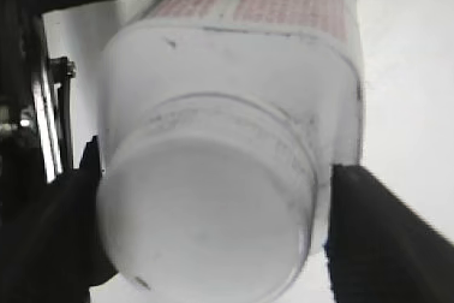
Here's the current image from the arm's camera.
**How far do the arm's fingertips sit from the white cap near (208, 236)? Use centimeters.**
roughly 2.5 centimeters

